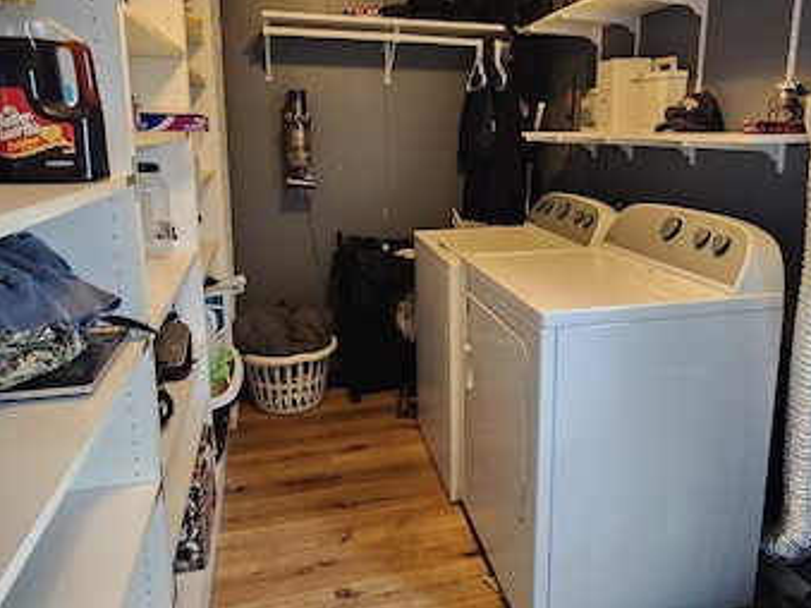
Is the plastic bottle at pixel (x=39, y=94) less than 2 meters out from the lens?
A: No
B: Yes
B: Yes
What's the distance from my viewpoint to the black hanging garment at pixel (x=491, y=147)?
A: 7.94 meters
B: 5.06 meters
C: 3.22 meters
C: 3.22 meters
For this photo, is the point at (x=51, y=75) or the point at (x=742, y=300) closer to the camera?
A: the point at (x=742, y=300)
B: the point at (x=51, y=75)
B: the point at (x=51, y=75)
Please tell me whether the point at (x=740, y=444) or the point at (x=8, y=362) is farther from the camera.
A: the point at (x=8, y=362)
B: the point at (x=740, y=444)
B: the point at (x=740, y=444)
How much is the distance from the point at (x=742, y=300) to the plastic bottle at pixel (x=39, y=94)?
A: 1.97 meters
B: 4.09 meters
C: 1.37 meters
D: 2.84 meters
C: 1.37 meters
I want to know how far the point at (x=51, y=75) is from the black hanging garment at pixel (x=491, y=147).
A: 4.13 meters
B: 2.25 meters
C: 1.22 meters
B: 2.25 meters
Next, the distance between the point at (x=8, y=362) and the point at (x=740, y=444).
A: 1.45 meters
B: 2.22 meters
A: 1.45 meters
